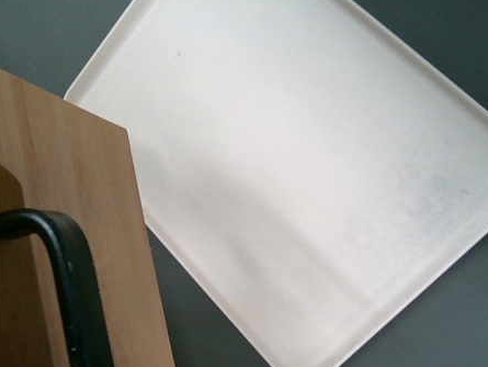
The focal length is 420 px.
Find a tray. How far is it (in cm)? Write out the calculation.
Pixel: (318, 174)
Edges: (165, 243), (395, 36)
Size in the image = sqrt((395 - 165)**2 + (243 - 36)**2) = 309 px
True size ~ 27.2 cm
Distance from the camera = focal length * true size / size in the image = 420 * 27.2 / 309 = 37.0 cm
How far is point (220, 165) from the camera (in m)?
0.396
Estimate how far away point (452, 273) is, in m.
0.338
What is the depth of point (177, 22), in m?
0.406
